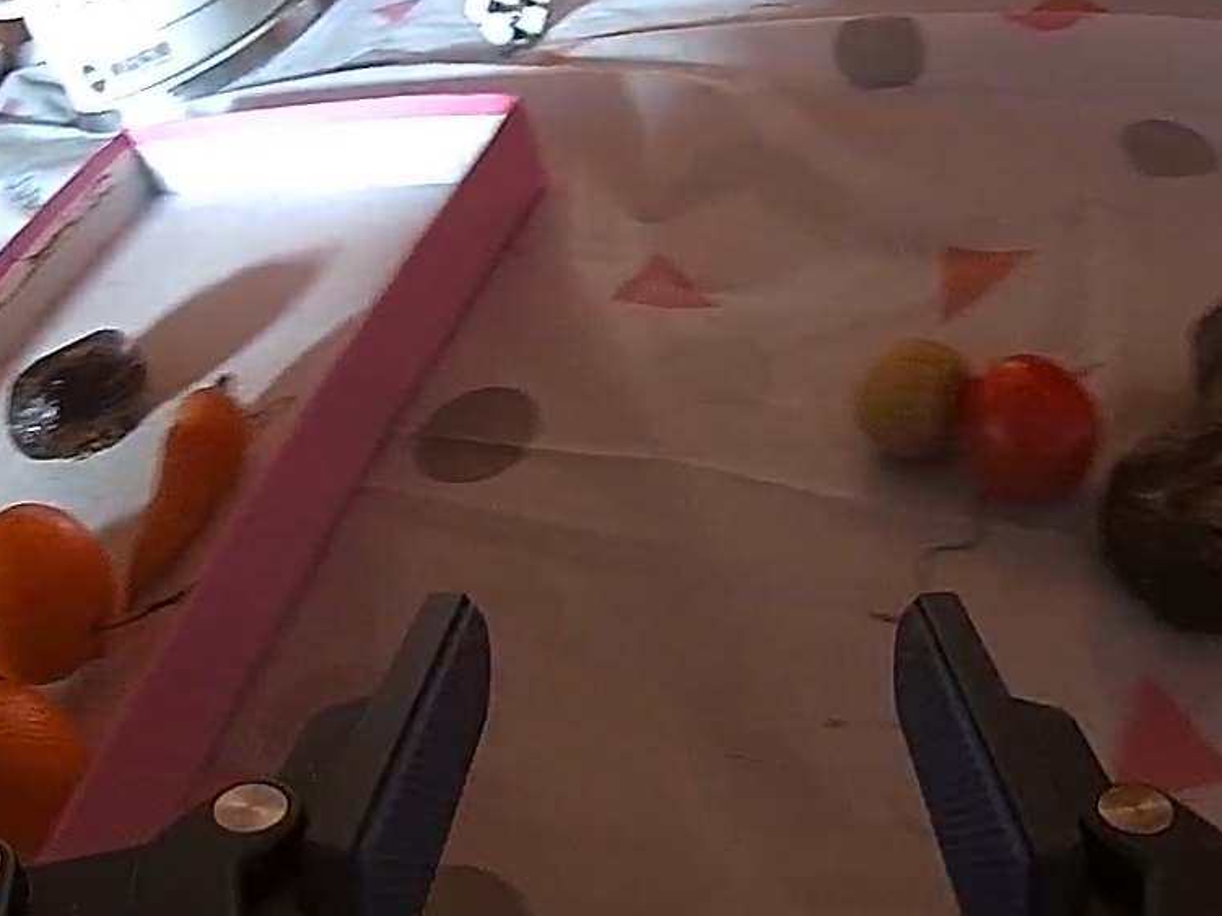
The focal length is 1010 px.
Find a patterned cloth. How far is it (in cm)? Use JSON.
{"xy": [1037, 121], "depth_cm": 29.3}
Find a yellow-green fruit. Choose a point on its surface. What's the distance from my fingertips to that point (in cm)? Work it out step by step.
Where the fingertips would meet: at (697, 622), depth ≈ 12.9 cm
Yellow-green fruit: at (908, 394), depth ≈ 20.1 cm
Forward = object depth - fingertip depth = 20.1 - 12.9 = 7.2 cm
Right of the fingertips ≈ 4.4 cm
Down from the fingertips ≈ -2.7 cm
Distance = √(forward² + right² + down²) = √(7.2² + 4.4² + (-2.7)²) = 8.9 cm
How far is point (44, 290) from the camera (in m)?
0.313
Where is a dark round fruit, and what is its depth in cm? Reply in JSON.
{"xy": [1204, 531], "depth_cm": 16.4}
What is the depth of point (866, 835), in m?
0.153
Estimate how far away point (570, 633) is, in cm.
19.1
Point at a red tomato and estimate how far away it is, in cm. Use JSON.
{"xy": [1024, 425], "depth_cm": 19.1}
